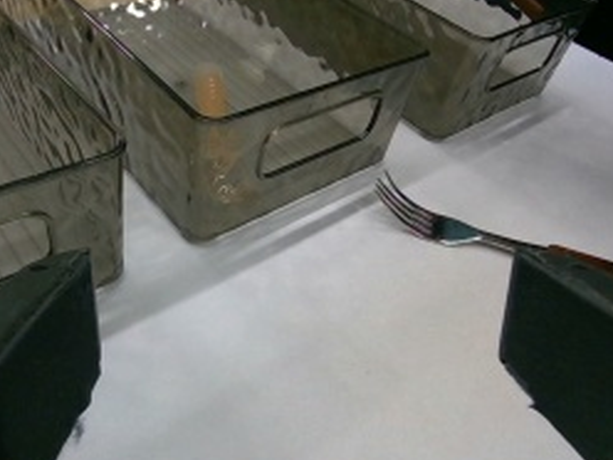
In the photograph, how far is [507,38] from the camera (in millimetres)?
341

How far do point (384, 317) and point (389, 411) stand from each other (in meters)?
0.049

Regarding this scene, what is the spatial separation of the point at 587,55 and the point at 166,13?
15.69 inches

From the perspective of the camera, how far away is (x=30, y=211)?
7.12 inches

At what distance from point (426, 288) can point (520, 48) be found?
0.192 m

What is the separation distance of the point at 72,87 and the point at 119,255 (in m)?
0.074

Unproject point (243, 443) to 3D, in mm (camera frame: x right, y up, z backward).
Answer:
(-25, -83, -204)

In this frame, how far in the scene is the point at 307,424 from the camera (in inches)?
8.49

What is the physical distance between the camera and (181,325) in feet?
0.773

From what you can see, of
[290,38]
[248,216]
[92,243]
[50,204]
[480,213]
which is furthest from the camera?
[290,38]

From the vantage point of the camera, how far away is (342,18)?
335 millimetres

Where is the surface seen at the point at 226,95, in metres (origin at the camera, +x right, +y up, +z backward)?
(-0.056, 0.092, -0.367)

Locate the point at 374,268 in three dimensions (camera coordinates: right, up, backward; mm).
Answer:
(35, -20, -285)

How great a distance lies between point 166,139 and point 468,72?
0.200 metres

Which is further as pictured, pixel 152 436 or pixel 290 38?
pixel 290 38

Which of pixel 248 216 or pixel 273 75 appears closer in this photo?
pixel 248 216

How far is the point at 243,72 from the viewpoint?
1.288ft

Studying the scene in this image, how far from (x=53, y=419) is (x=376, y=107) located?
10.19 inches

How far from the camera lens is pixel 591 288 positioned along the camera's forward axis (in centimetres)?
8.2

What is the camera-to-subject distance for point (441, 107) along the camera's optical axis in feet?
1.200

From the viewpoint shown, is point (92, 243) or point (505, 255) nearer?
point (92, 243)

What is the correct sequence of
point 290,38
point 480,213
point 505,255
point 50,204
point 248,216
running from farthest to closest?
point 290,38 > point 480,213 > point 505,255 > point 248,216 > point 50,204

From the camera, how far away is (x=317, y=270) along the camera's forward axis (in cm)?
27.5
